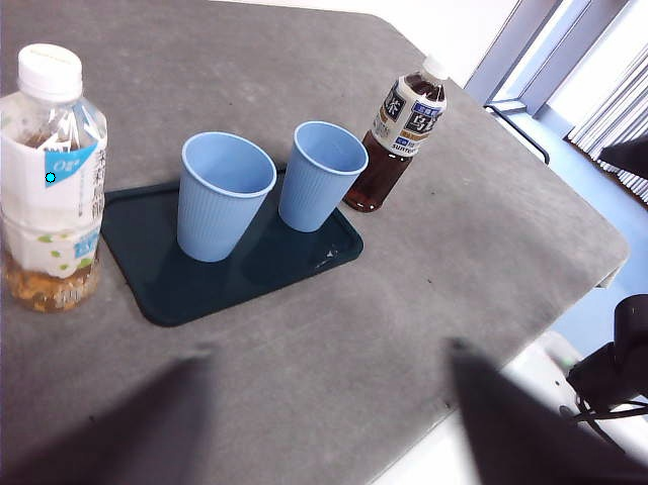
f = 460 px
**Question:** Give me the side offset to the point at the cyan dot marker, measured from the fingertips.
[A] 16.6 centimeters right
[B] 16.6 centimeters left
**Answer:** B

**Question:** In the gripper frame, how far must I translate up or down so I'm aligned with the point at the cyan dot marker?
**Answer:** 1.2 centimeters up.

